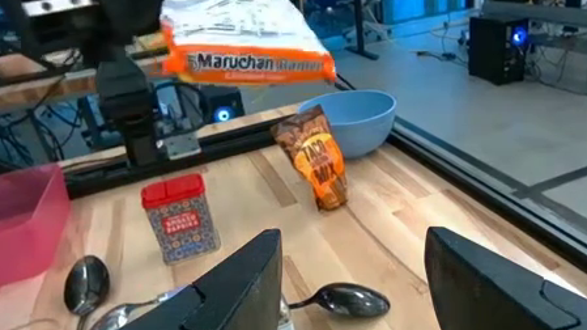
Lining my fingers up with the small red spice tin @ (174, 202) takes a sideways move of 165 mm to the left.
Laterally, the small orange-brown packet @ (302, 135) lies away from the gripper tips by 35 mm to the left.
The camera's distance to the small orange-brown packet @ (302, 135) comes out to 509 mm.
